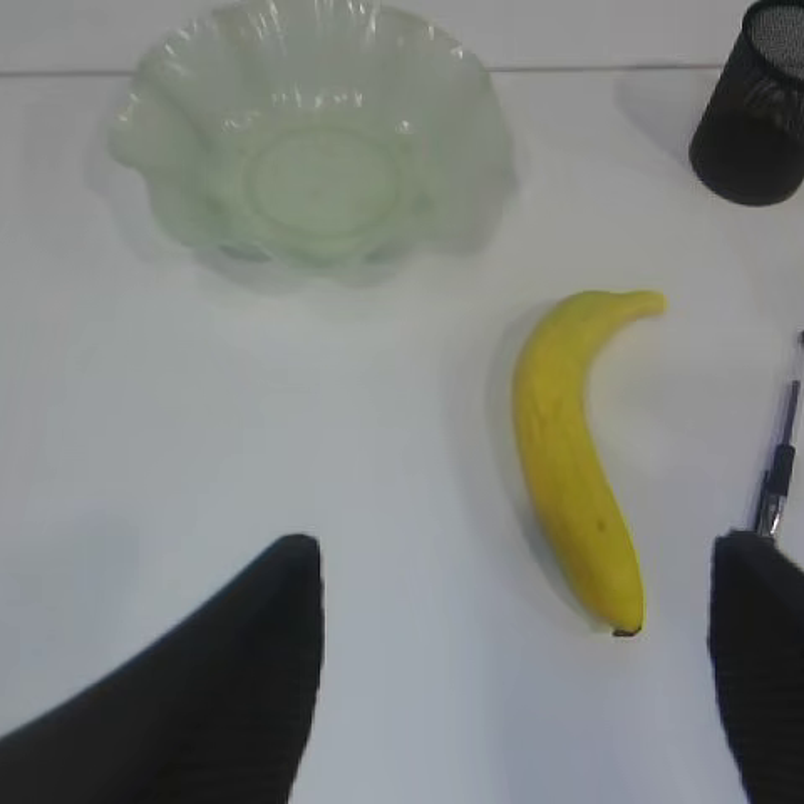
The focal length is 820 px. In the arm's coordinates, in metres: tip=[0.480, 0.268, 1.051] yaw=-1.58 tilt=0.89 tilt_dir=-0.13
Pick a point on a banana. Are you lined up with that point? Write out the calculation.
Banana: at (575, 503)
Where the gripper would land if lowered vertically: (410, 758)
Offset right in the picture ≈ 0.070 m
Offset up in the picture ≈ 0.109 m
Picture right, in the arm's axes = (cos(yaw), sin(yaw)) = (cos(-1.58), sin(-1.58)) = (-0.009, -1.000)
Picture up, in the arm's axes = (-sin(yaw), cos(yaw)) = (1.000, -0.009)
Move = offset right × picture right + offset up × picture up = 0.070 × (-0.009, -1.000) + 0.109 × (1.000, -0.009) = (0.108, -0.071) m
New position = tip + move = (0.480, 0.268) + (0.108, -0.071) = (0.588, 0.197) m
Distance to move = √(0.108² + (-0.071)²) = 0.129 m
Lined up (within 0.02 m)? 0.129 ≥ 0.02, so no
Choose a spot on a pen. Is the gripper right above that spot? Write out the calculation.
Pen: at (776, 478)
Where the gripper would land if lowered vertically: (410, 758)
Offset right in the picture ≈ 0.188 m
Offset up in the picture ≈ 0.140 m
Picture right, in the arm's axes = (cos(yaw), sin(yaw)) = (cos(-1.58), sin(-1.58)) = (-0.009, -1.000)
Picture up, in the arm's axes = (-sin(yaw), cos(yaw)) = (1.000, -0.009)
Move = offset right × picture right + offset up × picture up = 0.188 × (-0.009, -1.000) + 0.140 × (1.000, -0.009) = (0.138, -0.189) m
New position = tip + move = (0.480, 0.268) + (0.138, -0.189) = (0.618, 0.079) m
Distance to move = √(0.138² + (-0.189)²) = 0.234 m
Lined up (within 0.02 m)? 0.234 ≥ 0.02, so no
